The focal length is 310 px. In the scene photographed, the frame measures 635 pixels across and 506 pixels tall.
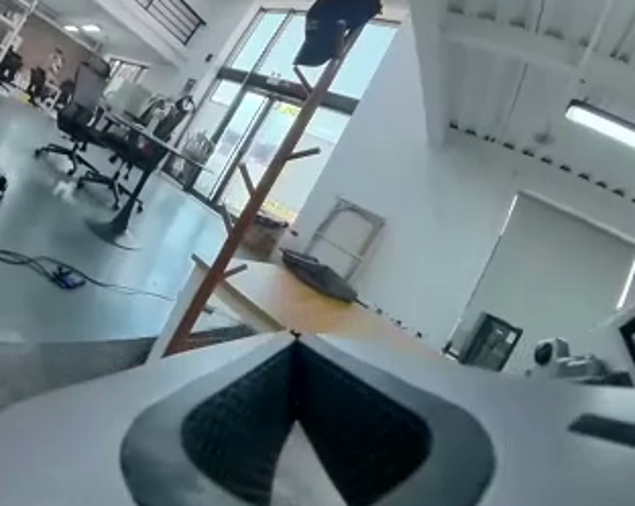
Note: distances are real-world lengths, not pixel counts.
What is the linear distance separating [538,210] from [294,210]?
10.880ft

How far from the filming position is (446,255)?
355.9 centimetres

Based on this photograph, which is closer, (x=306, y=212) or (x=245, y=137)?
(x=306, y=212)

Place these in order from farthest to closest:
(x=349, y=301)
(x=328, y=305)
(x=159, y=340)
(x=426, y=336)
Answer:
(x=426, y=336)
(x=349, y=301)
(x=328, y=305)
(x=159, y=340)

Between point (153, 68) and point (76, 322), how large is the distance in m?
7.26

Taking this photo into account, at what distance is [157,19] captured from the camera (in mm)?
4614

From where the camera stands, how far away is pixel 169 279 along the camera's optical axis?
180.5 centimetres

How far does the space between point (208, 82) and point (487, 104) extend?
5.06 m

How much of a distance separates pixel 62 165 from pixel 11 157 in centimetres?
70.1

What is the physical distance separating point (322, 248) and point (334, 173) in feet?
3.51

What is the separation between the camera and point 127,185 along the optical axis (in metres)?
2.80

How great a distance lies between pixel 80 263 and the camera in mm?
1294

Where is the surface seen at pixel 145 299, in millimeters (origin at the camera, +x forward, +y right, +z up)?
(1417, -842, -261)

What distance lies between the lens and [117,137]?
89.11 inches

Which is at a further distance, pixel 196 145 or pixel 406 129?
pixel 406 129

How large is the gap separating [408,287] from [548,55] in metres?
2.76

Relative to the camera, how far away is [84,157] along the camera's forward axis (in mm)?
2614

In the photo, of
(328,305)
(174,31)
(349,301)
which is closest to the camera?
(328,305)

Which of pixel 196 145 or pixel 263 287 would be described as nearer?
pixel 263 287

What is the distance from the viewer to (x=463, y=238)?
11.533 ft

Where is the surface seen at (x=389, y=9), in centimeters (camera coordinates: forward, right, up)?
(413.1, 134.1, 408.5)

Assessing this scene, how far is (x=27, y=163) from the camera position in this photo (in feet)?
5.88

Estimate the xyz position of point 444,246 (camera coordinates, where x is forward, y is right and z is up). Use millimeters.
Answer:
(3580, 1511, 37)
